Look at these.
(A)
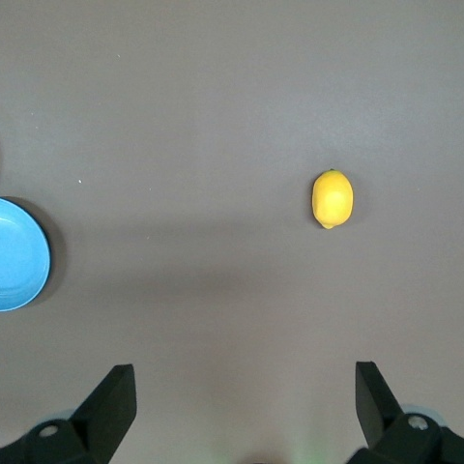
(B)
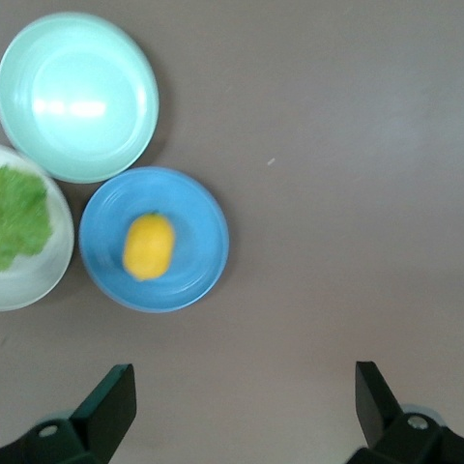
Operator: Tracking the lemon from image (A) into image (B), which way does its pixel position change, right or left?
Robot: left
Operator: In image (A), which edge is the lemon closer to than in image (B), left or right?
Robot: right
